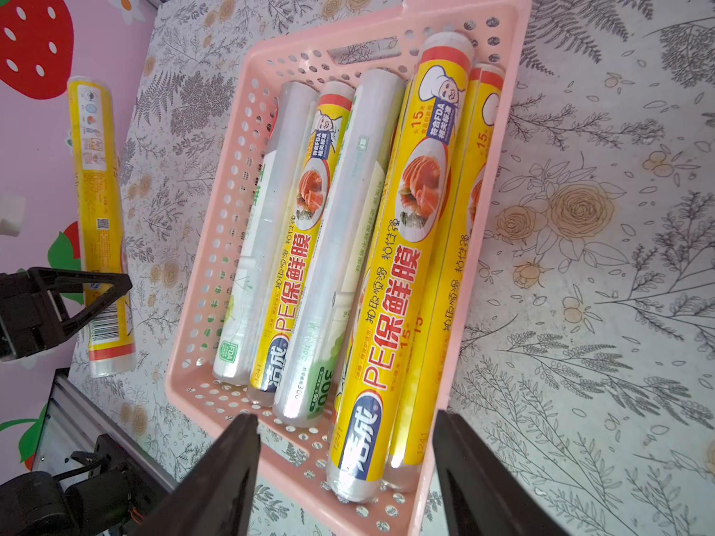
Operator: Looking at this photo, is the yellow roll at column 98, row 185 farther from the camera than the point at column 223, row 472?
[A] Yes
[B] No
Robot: A
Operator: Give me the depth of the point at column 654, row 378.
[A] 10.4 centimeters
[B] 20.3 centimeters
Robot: B
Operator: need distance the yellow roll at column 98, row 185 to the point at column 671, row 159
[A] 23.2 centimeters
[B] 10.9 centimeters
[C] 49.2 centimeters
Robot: C
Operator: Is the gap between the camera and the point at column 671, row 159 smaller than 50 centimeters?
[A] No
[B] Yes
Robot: B
